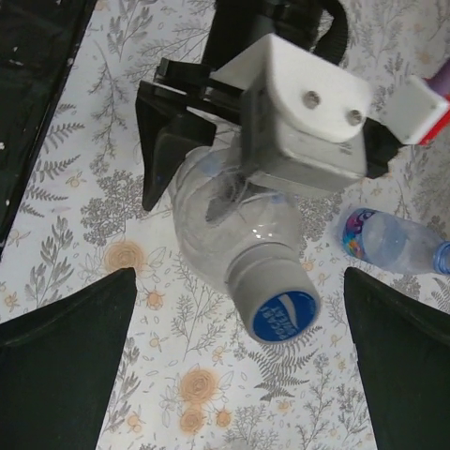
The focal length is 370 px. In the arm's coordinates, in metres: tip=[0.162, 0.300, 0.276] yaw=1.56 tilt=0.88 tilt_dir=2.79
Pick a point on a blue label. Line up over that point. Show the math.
Blue label: pixel (286, 314)
Spot straight below the gripper: (238, 276)
Error right in the picture ≈ 0.008 m
Error up in the picture ≈ -0.010 m
Picture right, in the arm's axes = (cos(yaw), sin(yaw)) = (cos(1.56), sin(1.56)) = (0.011, 1.000)
Picture up, in the arm's axes = (-sin(yaw), cos(yaw)) = (-1.000, 0.011)
Move = error right * picture right + error up * picture up = 0.008 * (0.011, 1.000) + (-0.010) * (-1.000, 0.011) = (0.010, 0.008) m
Goal = tip + move = (0.162, 0.300) + (0.010, 0.008) = (0.172, 0.308) m
Length of the move = sqrt(0.010^2 + 0.008^2) = 0.013 m
Lined up to begin with (within 0.02 m)? 0.013 < 0.02, so yes
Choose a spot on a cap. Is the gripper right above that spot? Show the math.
Cap: pixel (274, 294)
Spot straight below the gripper: (238, 276)
Error right in the picture ≈ 0.002 m
Error up in the picture ≈ -0.002 m
Picture right, in the arm's axes = (cos(yaw), sin(yaw)) = (cos(1.56), sin(1.56)) = (0.011, 1.000)
Picture up, in the arm's axes = (-sin(yaw), cos(yaw)) = (-1.000, 0.011)
Move = error right * picture right + error up * picture up = 0.002 * (0.011, 1.000) + (-0.002) * (-1.000, 0.011) = (0.002, 0.002) m
Goal = tip + move = (0.162, 0.300) + (0.002, 0.002) = (0.164, 0.302) m
Length of the move = sqrt(0.002^2 + 0.002^2) = 0.003 m
Lined up (within 0.02 m)? 0.003 < 0.02, so yes
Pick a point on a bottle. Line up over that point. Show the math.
Bottle: pixel (398, 246)
Spot straight below the gripper: (238, 276)
Error right in the picture ≈ 0.231 m
Error up in the picture ≈ -0.010 m, after correcting for the viewing angle (in raw pixels, the point is above the landing spot)
Picture right, in the arm's axes = (cos(yaw), sin(yaw)) = (cos(1.56), sin(1.56)) = (0.011, 1.000)
Picture up, in the arm's axes = (-sin(yaw), cos(yaw)) = (-1.000, 0.011)
Move = error right * picture right + error up * picture up = 0.231 * (0.011, 1.000) + (-0.010) * (-1.000, 0.011) = (0.013, 0.231) m
Goal = tip + move = (0.162, 0.300) + (0.013, 0.231) = (0.175, 0.531) m
Length of the move = sqrt(0.013^2 + 0.231^2) = 0.231 m
Lined up to begin with (within 0.02 m)? 0.231 >= 0.02, so no
